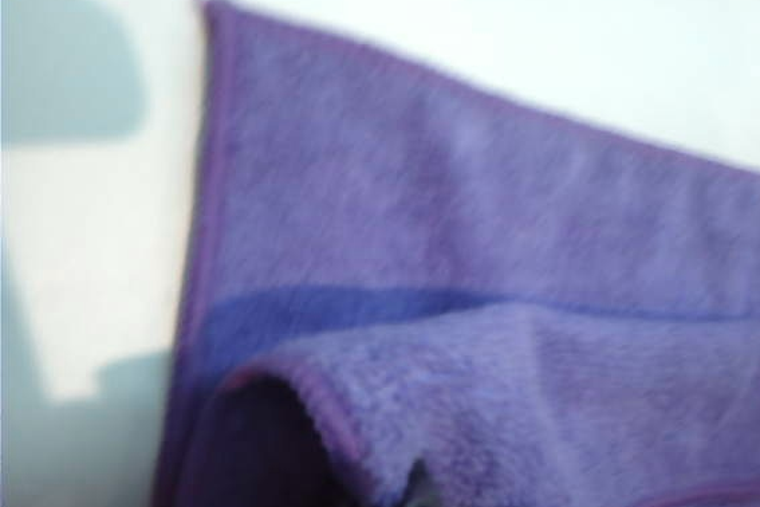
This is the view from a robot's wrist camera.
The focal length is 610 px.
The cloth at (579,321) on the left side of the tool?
no
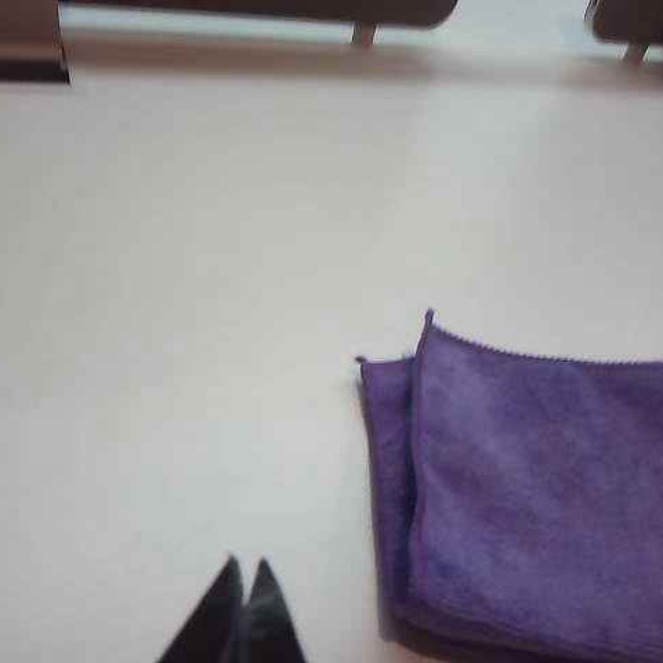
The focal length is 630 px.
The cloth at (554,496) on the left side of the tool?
no
